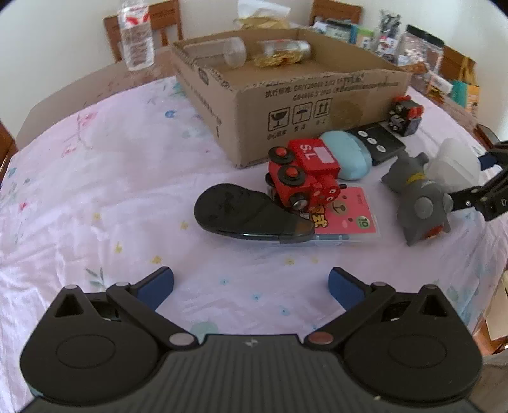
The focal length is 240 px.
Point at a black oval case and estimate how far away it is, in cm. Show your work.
Pixel: (244, 213)
Opposite edges: (252, 240), (265, 193)
Apparent size = √((265 - 252)² + (240 - 193)²) = 49 px
Actual size ≈ 3.3 cm
Depth = focal length × actual size / apparent size = 240 × 3.3 / 49 = 16.2 cm
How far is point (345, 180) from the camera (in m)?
0.20
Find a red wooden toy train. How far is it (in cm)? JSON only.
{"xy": [302, 173], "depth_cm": 14.9}
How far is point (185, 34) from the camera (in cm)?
97.1
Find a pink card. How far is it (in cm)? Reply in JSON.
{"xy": [348, 213], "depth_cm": 16.6}
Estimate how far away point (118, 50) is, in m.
0.80
